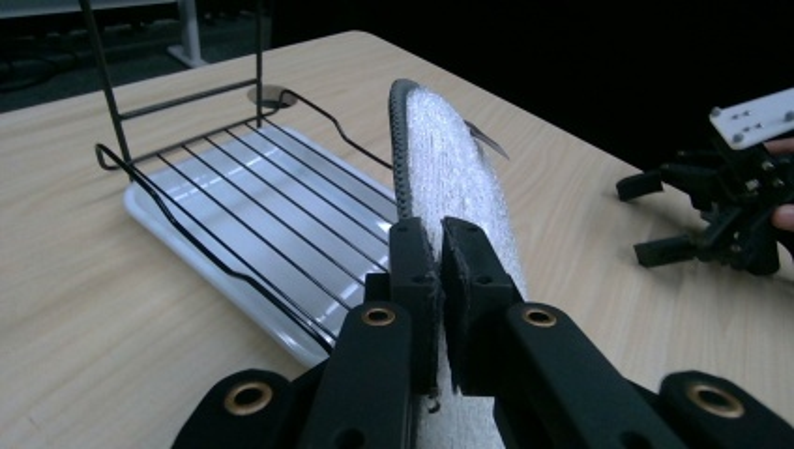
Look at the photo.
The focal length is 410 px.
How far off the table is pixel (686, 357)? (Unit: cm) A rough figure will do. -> 0
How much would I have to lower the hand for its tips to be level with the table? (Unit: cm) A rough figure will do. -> 14
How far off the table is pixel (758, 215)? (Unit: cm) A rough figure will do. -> 8
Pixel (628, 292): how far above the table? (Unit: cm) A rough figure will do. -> 0
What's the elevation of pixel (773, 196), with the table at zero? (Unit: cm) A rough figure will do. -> 9
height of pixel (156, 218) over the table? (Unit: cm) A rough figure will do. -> 2
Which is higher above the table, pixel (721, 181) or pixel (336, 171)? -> pixel (721, 181)
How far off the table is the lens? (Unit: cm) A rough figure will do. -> 22
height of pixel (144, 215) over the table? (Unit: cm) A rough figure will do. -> 2
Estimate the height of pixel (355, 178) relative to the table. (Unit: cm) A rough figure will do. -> 2
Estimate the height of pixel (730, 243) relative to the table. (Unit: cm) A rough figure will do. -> 5
